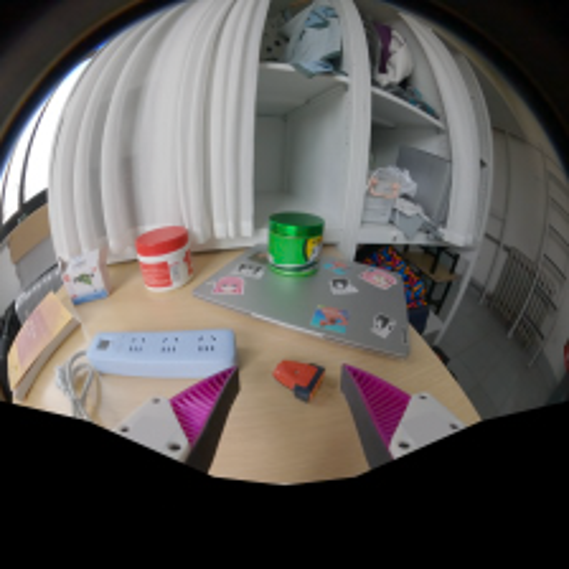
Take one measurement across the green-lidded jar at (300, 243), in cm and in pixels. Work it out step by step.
Actual size ~ 7.9 cm
Endpoints: (270, 243), (321, 243)
Size in the image = 321 - 270 = 51 px
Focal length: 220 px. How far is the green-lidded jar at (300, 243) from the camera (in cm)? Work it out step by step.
Distance from the camera = focal length * actual size / size in the image = 220 * 7.9 / 51 = 34.1 cm
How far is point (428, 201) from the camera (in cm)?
52.9
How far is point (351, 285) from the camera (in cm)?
34.3
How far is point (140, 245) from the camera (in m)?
0.292
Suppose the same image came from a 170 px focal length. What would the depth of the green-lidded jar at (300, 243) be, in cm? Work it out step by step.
Distance from the camera = focal length * actual size / size in the image = 170 * 7.9 / 51 = 26.3 cm
